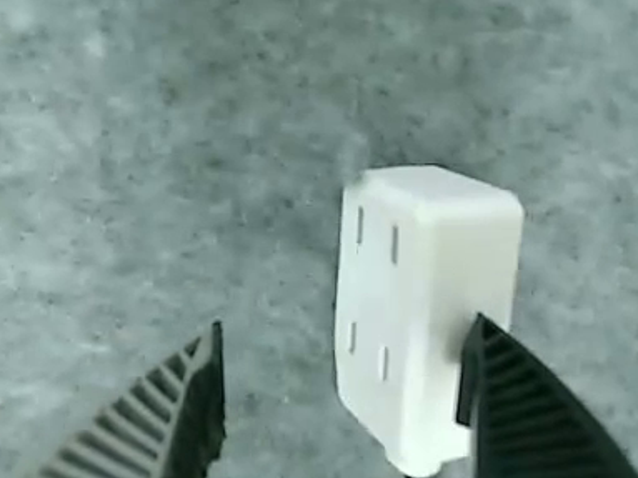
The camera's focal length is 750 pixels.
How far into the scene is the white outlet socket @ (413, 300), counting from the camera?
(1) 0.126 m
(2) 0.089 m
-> 1
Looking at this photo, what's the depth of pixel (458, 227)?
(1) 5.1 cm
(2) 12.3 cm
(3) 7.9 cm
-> 2
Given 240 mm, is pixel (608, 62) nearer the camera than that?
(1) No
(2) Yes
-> 2
